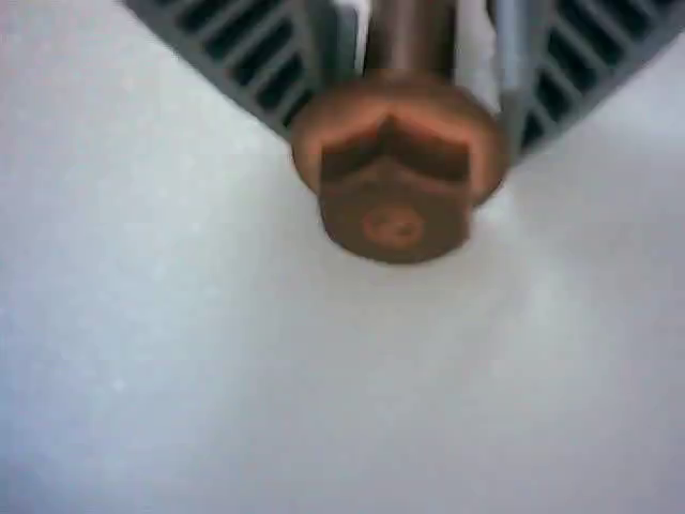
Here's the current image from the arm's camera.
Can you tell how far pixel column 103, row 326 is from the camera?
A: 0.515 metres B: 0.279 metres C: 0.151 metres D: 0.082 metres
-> C
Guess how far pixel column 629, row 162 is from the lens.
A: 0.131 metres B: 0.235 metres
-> A
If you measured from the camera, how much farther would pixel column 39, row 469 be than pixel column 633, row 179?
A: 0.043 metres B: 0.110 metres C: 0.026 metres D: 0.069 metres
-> A
